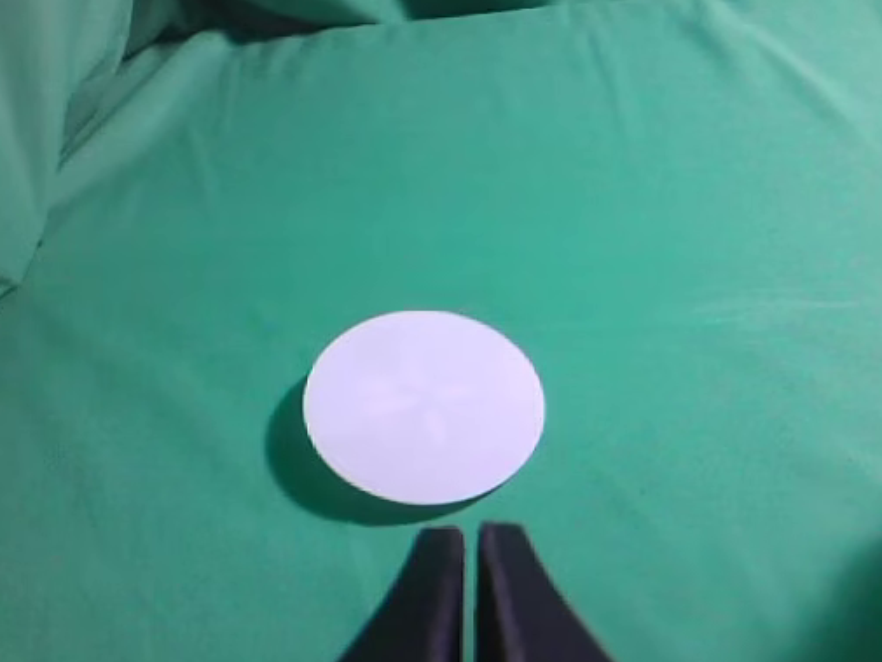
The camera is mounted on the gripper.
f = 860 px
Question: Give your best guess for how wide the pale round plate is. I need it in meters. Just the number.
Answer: 0.118

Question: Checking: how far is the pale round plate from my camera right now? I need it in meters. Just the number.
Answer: 0.422

